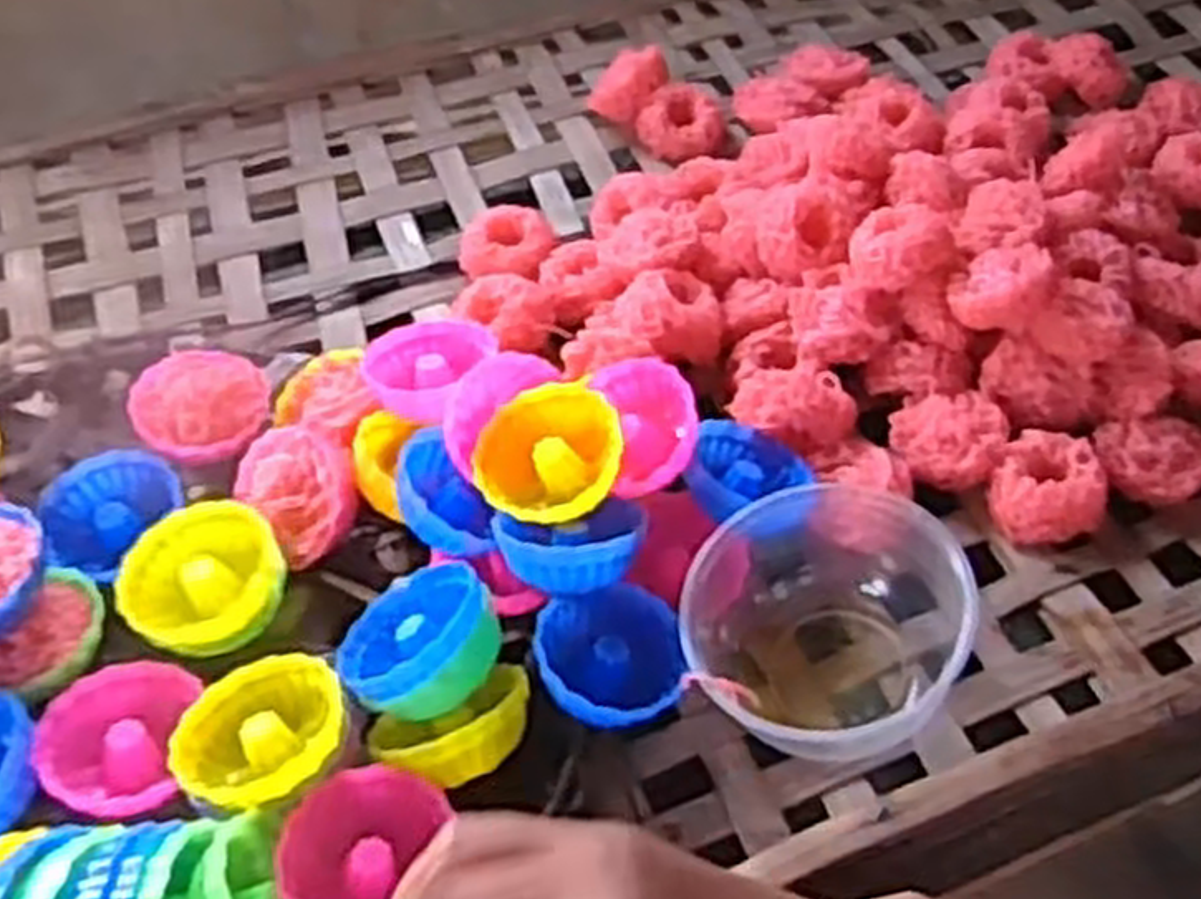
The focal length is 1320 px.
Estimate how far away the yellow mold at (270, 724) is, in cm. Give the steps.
Endpoints: (167, 739), (349, 738)
Physical size: about 6.8 cm
Size in the image = sqrt((349 - 167)^2 + (739 - 738)^2) = 182 px
Distance from the camera = focal length * physical size / size in the image = 1320 * 6.8 / 182 = 49.3 cm
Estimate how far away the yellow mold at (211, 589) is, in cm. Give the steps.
Endpoints: (115, 579), (287, 579)
Physical size: about 7.2 cm
Size in the image = 287 - 115 = 172 px
Distance from the camera = focal length * physical size / size in the image = 1320 * 7.2 / 172 = 55.3 cm
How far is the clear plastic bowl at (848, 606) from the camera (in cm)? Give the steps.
Endpoints: (678, 620), (981, 620)
Physical size: about 12.2 cm
Size in the image = 981 - 678 = 303 px
Distance from the camera = focal length * physical size / size in the image = 1320 * 12.2 / 303 = 53.1 cm
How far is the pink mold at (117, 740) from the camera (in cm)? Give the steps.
Endpoints: (43, 792), (200, 678)
Physical size: about 7.6 cm
Size in the image = sqrt((200 - 43)^2 + (792 - 678)^2) = 194 px
Distance from the camera = focal length * physical size / size in the image = 1320 * 7.6 / 194 = 51.7 cm
